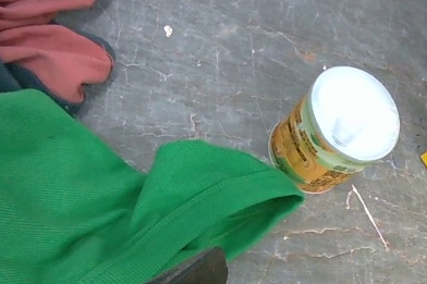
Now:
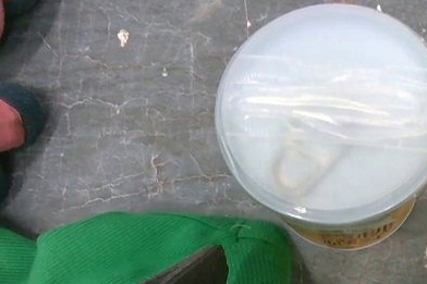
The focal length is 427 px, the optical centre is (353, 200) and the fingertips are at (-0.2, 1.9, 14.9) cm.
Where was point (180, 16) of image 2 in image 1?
[209, 31]
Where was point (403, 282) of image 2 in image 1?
[336, 214]
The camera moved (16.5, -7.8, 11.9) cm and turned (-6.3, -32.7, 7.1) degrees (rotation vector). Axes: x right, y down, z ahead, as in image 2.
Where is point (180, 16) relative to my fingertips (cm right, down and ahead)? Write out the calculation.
Match in image 1: (209, 31)
Lens distortion: small
Without the rotation = (209, 31) rotated by (6.3, 32.7, -7.1) degrees = (435, -15)
Disparity in x = 435 - 180 = 255 px
Pixels from centre = 435 - 353 = 82 px
Depth = (focal length * move right - pixels from centre * move ahead) / disparity = (427 * 16.5 - 82 * 11.9) / 255 = (7045.5 - 975.8) / 255 = 6069.7 / 255 = 23.8 cm
Right of the camera ≈ -9.8 cm
Down from the camera ≈ -10.4 cm
From the fingertips = (right, down, depth) - fingertips = (-9.8, -10.4, 23.8) - (-0.2, 1.9, 14.9) = (-9.6, -12.3, 8.9) cm
Is that point where the fingertips would close? no
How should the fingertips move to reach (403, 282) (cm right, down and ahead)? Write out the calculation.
Match in image 1: (336, 214)
Lens distortion: small
Without the rotation = (336, 214) rotated by (6.3, 32.7, -7.1) degrees = (603, 149)
Disparity in x = 603 - 403 = 200 px
Pixels from centre = 603 - 353 = 250 px
Depth = (focal length * move right - pixels from centre * move ahead) / disparity = (427 * 16.5 - 250 * 11.9) / 200 = (7045.5 - 2975) / 200 = 4070.5 / 200 = 20.4 cm
Right of the camera = (x - centre x) * depth / focal length = (403 - 353) * 20.4 / 427 = 2.4 cm
Down from the camera = (y - centre y) * depth / focal length = (282 - 200) * 20.4 / 427 = 3.9 cm
From the fingertips = (right, down, depth) - fingertips = (2.4, 3.9, 20.4) - (-0.2, 1.9, 14.9) = (2.6, 2.0, 5.5) cm
Is that point where the fingertips would close? no
